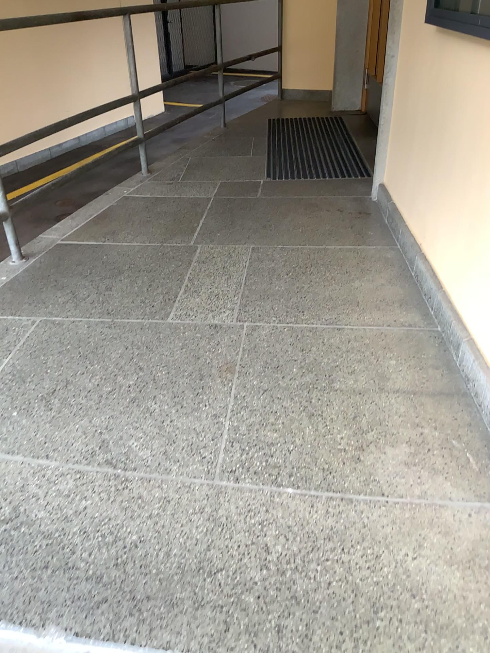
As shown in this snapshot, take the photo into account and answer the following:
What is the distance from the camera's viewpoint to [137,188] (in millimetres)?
3291

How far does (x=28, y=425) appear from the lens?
4.97 feet

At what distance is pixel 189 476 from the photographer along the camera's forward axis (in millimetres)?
1334

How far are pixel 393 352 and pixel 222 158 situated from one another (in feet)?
8.14

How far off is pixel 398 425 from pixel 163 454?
2.06 ft

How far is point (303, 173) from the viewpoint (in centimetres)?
345

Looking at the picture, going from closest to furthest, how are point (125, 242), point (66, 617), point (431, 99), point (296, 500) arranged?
point (66, 617)
point (296, 500)
point (431, 99)
point (125, 242)

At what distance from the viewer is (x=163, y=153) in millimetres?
3947

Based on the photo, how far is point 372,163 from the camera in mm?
3537

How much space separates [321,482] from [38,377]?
0.94 meters

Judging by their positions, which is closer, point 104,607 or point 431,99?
point 104,607

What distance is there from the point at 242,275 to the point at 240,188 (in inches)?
44.9

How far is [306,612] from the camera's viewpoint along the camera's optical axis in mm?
1040

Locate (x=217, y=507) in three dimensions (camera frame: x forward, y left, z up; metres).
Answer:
(1.25, 0.06, -0.43)

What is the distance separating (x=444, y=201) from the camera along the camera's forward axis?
74.7 inches

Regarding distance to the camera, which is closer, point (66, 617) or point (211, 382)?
point (66, 617)

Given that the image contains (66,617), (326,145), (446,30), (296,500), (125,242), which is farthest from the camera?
(326,145)

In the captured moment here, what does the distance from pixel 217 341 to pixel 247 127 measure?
128 inches

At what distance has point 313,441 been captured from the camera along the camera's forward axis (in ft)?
4.68

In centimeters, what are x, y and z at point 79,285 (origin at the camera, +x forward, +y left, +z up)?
(222, 67, 14)

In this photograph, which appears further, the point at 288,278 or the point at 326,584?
the point at 288,278

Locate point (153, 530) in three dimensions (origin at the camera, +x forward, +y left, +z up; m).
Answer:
(1.21, 0.20, -0.47)

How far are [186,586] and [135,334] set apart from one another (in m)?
0.98
